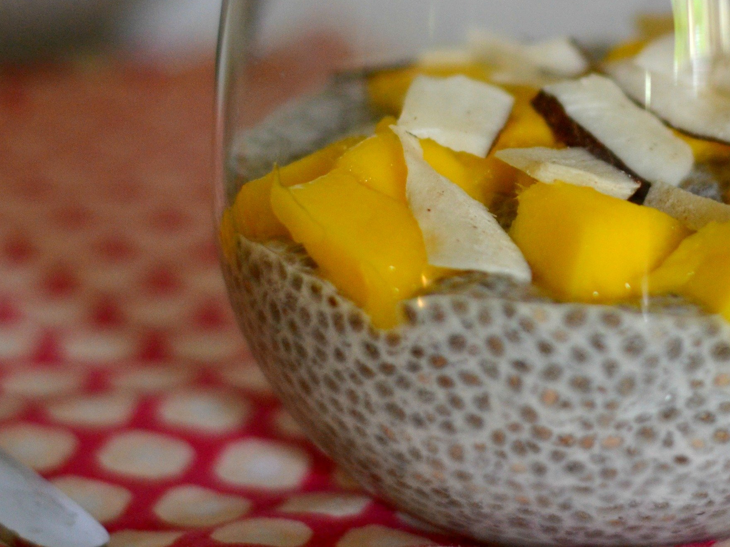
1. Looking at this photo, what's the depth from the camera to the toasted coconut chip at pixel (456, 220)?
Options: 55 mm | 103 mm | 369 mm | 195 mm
195 mm
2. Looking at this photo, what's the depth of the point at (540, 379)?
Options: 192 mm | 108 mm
192 mm
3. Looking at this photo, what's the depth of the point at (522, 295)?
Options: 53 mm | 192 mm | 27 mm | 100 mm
192 mm
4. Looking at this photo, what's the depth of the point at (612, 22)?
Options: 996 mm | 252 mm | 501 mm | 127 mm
252 mm
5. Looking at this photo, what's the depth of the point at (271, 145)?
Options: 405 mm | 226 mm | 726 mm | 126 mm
226 mm
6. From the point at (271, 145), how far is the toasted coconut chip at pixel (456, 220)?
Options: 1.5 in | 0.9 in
1.5 in
